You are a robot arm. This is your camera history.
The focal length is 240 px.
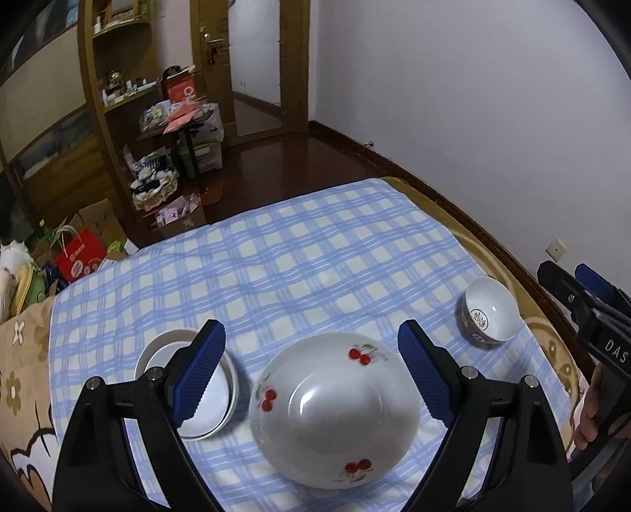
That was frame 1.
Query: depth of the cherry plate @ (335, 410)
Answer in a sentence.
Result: The depth is 0.244m.
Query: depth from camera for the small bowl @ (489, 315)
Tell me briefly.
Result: Maybe 0.317m.
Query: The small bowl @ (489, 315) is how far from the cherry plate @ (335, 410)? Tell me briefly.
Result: About 0.289m.
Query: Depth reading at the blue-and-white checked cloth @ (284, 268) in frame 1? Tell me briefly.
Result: About 0.393m.
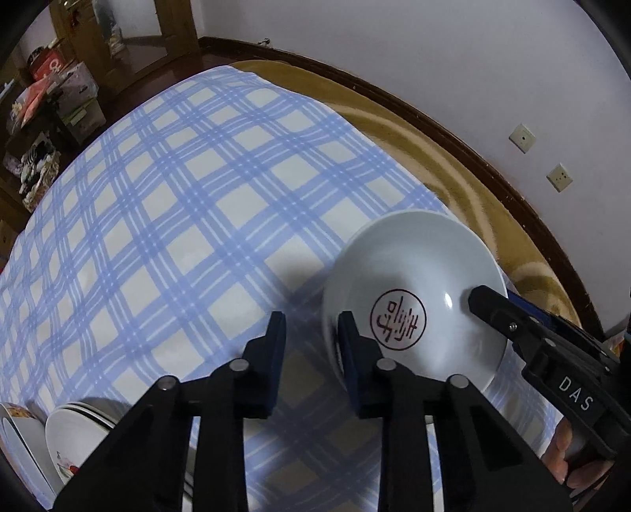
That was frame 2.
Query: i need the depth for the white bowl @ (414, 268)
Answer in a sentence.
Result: It's roughly 0.150m from the lens.
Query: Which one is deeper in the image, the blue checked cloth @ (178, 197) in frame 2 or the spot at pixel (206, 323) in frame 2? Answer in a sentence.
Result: It would be the blue checked cloth @ (178, 197) in frame 2.
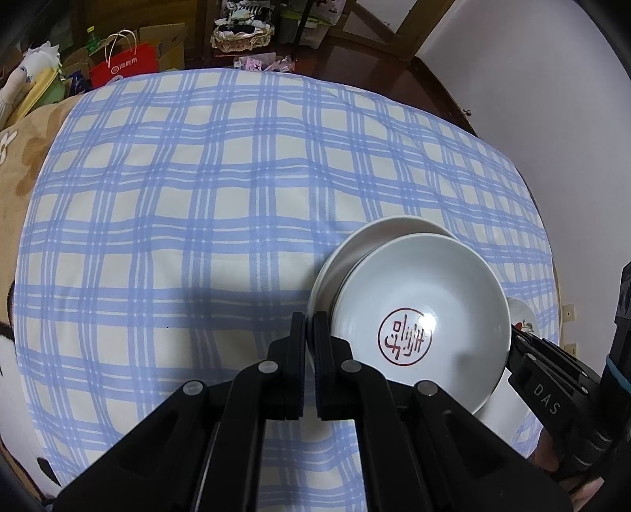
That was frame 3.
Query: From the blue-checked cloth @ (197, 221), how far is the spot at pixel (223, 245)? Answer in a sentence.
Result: It's about 0.030m.
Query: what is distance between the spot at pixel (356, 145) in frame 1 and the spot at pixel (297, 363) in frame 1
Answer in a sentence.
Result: My estimate is 1.709m.
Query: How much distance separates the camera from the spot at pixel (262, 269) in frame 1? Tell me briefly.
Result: Roughly 0.392m from the viewpoint.
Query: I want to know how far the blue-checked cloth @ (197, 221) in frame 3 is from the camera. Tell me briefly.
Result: Approximately 0.172m.
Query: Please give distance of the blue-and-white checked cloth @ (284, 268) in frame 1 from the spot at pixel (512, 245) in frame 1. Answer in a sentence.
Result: It's about 1.140m.
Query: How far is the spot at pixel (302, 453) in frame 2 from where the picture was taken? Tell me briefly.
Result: Looks like 0.114m.
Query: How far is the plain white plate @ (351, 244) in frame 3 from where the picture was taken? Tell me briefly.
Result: Close to 0.131m.
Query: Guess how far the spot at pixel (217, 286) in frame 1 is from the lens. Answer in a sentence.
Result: I'd say 0.362m.
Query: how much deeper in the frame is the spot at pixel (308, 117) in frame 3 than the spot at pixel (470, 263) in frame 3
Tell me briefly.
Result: Estimated 0.092m.
